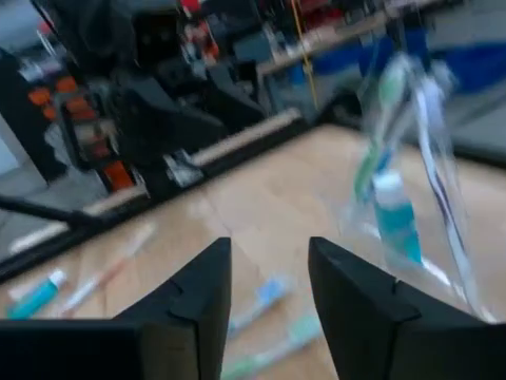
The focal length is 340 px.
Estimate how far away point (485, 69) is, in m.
2.533
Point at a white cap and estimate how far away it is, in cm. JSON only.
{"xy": [388, 183], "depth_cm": 28.3}
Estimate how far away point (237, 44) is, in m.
2.134
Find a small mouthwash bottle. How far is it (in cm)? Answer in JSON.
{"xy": [395, 215], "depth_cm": 28.7}
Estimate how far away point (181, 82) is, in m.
0.281
